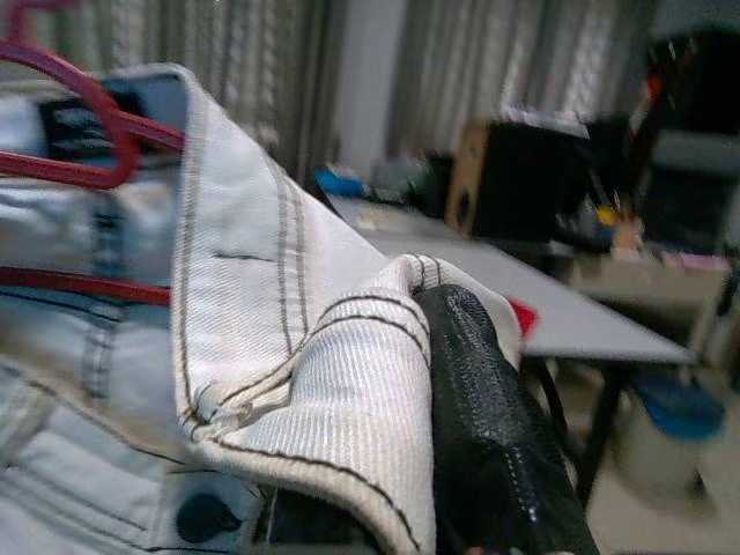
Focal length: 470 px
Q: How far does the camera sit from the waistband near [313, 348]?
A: around 6.6 centimeters
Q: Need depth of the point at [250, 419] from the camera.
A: around 7.5 centimeters
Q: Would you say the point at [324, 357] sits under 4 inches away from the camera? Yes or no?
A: yes
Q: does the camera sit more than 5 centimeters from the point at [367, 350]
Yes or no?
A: yes
